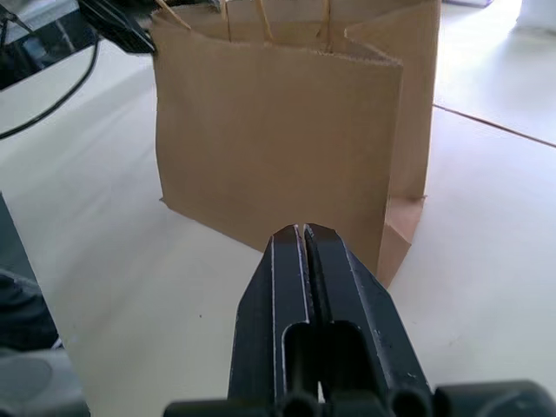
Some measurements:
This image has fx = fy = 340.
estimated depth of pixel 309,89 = 15 centimetres
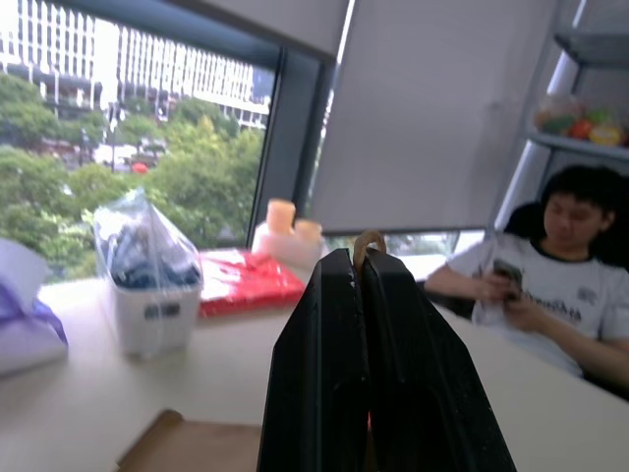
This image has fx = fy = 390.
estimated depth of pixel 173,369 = 43 centimetres
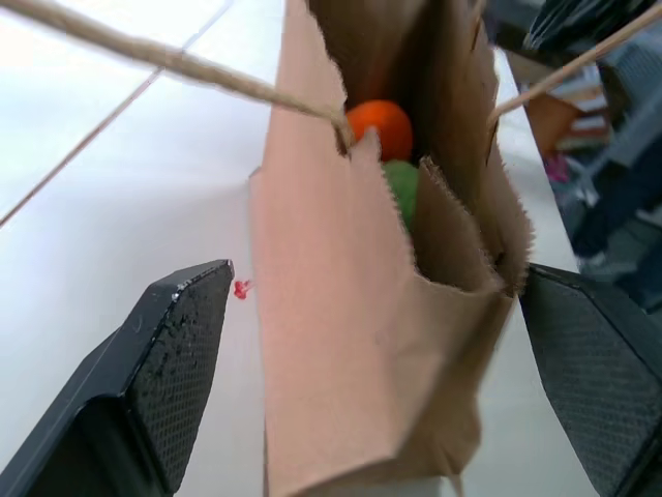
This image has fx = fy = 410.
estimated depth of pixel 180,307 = 7 centimetres
